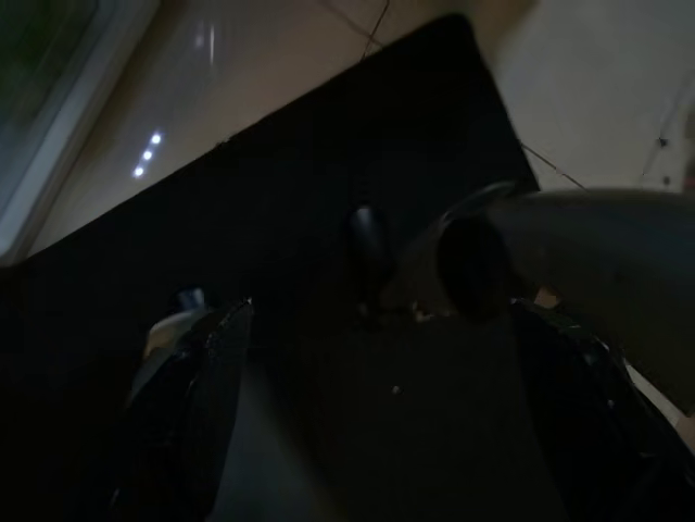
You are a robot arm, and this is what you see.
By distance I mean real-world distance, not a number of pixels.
**Question:** Can you measure pixel (x=529, y=158) to pixel (x=381, y=227)? Round it.
**Answer:** ~30 centimeters.

**Question:** Can you measure pixel (x=531, y=303) to pixel (x=237, y=343)? Round it.
**Answer:** ~7 centimeters.

**Question:** Can you measure pixel (x=201, y=165) to pixel (x=14, y=186)? Round it.
**Answer:** ~22 centimeters.

**Question:** What's nearer the camera in this picture, pixel (x=529, y=158) or pixel (x=201, y=165)?
**Answer:** Pixel (x=201, y=165).

**Question:** Camera-to-pixel (x=531, y=303) range? Round it.
**Answer:** ~10 centimeters.

**Question:** Which object has the greater depth, pixel (x=14, y=186) or pixel (x=351, y=221)?
**Answer:** Pixel (x=351, y=221).

**Question:** Where along the depth axis is pixel (x=381, y=227), counting from the camera? Round it.
**Answer:** ~66 centimeters.

